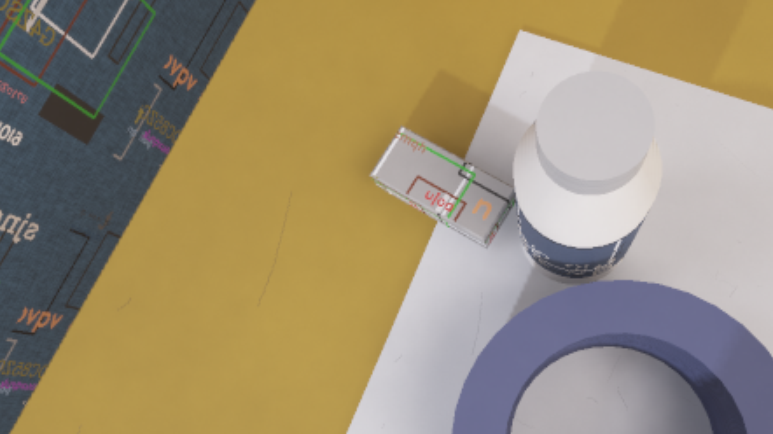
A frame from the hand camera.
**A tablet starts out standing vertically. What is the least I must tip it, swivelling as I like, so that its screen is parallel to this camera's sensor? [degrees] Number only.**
71

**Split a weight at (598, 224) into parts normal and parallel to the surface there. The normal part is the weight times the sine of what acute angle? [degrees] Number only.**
22

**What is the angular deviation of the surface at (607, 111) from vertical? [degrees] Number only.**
90

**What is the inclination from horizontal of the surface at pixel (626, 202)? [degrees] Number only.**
68

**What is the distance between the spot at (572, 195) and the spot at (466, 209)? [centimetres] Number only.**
9.0

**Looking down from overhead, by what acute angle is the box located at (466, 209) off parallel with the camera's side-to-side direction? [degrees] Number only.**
33

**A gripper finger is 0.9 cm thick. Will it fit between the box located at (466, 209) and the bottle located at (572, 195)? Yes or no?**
No.

